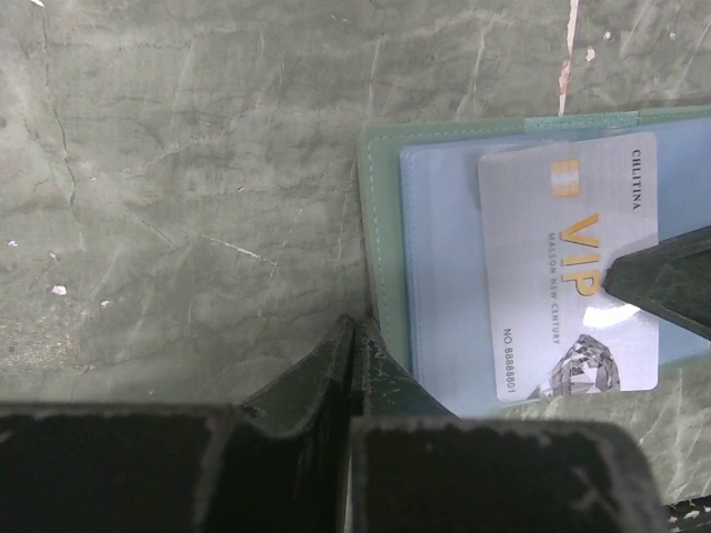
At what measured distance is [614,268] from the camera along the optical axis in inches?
6.01

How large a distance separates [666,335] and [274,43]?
18.0cm

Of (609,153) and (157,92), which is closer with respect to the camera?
(157,92)

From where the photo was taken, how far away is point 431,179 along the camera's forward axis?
145 mm

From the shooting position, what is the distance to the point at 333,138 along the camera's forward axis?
13.8 cm

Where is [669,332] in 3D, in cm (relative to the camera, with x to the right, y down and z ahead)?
(12.7, 2.7, 18.7)

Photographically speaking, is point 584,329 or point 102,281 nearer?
point 102,281

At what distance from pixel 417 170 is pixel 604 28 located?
0.08m

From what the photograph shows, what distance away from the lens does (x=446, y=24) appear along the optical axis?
14.0 centimetres

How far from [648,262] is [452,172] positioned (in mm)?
67

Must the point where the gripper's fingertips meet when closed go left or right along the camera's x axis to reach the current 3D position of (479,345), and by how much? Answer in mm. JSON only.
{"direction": "right", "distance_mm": 40}

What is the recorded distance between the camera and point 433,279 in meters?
0.15

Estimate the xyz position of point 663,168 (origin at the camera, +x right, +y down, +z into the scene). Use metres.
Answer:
(0.111, -0.035, 0.166)

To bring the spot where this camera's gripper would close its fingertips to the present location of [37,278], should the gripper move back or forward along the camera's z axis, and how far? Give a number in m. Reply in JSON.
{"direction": "back", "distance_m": 0.024}

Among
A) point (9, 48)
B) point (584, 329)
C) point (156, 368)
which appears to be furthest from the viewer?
point (584, 329)

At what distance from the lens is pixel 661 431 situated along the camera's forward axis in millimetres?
210

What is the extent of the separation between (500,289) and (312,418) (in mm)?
99

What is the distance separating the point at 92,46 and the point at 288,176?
0.182 feet

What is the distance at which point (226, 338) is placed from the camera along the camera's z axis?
0.468 feet

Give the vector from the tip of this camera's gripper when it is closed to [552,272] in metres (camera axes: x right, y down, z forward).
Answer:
(0.064, -0.016, 0.006)

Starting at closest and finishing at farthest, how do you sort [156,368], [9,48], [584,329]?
[9,48], [156,368], [584,329]

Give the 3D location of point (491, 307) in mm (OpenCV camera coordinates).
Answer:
(44, 13, 154)

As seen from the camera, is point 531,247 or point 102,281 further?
point 531,247

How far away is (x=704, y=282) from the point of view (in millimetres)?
137

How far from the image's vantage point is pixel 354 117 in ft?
0.46

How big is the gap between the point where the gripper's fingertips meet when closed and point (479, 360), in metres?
0.04
